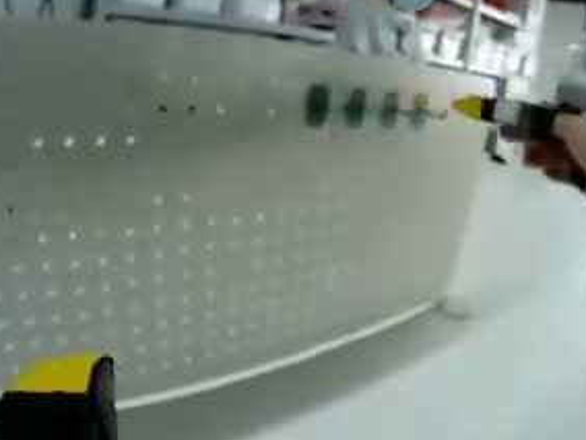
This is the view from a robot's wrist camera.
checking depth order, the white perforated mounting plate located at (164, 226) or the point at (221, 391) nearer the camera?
the white perforated mounting plate located at (164, 226)
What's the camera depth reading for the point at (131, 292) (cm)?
37.7 cm
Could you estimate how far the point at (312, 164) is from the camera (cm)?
43.9 cm
